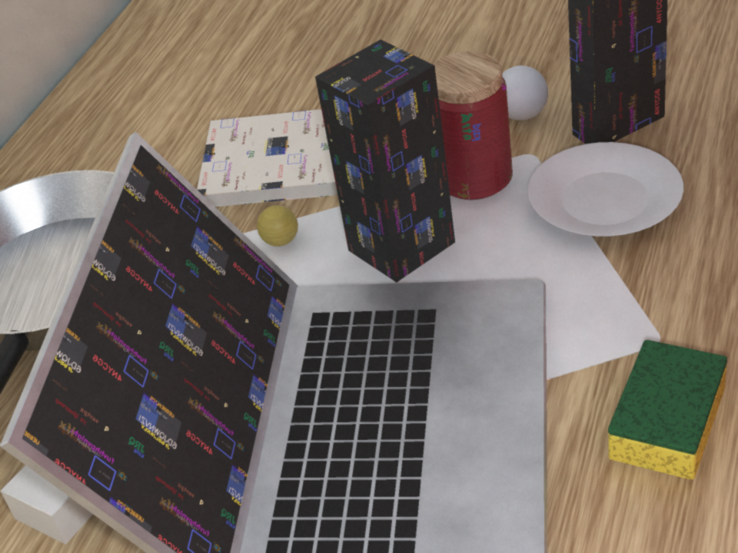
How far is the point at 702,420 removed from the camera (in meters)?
0.929

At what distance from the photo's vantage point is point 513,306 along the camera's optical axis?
108.2cm

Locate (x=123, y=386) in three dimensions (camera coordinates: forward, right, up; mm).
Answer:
(899, -178, -80)

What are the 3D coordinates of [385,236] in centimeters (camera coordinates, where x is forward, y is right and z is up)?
(111.3, 1.5, 3.5)

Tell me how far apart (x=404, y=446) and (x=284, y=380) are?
13.2cm

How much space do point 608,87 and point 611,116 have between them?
35 mm

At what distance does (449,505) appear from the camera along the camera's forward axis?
930mm

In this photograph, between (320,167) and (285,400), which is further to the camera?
(320,167)

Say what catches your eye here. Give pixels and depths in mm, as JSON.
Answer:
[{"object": "book", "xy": [267, 159], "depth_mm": 1292}, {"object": "plate", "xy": [605, 189], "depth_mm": 1199}]

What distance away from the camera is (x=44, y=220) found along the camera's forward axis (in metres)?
1.280

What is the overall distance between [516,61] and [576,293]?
395 mm

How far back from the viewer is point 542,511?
3.002ft

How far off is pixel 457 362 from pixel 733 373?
225 millimetres

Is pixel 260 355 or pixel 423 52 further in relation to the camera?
pixel 423 52

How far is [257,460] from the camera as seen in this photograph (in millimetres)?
987

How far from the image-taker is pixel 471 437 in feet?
3.206

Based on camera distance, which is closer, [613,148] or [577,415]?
[577,415]

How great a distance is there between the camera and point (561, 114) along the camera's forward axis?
131.2 cm
